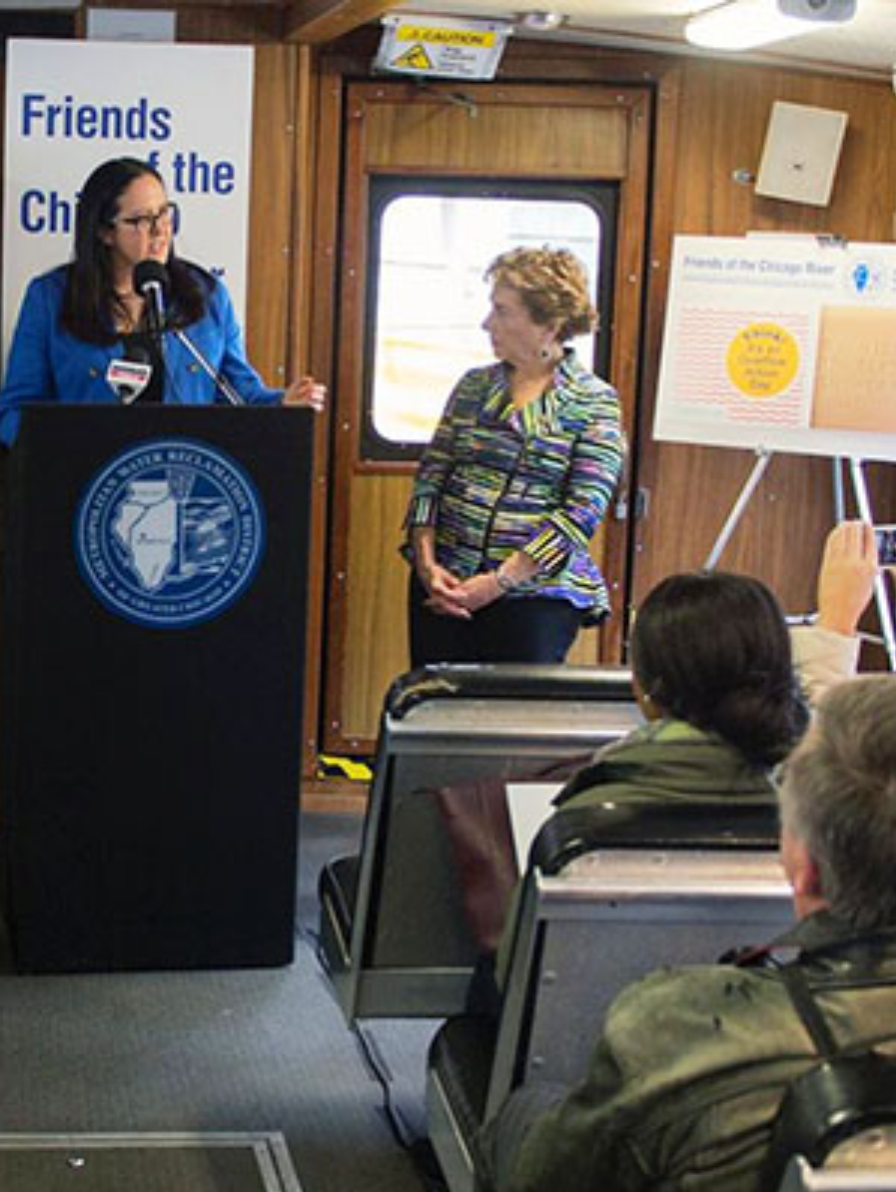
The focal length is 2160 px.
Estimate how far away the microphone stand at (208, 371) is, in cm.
506.2
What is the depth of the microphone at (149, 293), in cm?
507.0
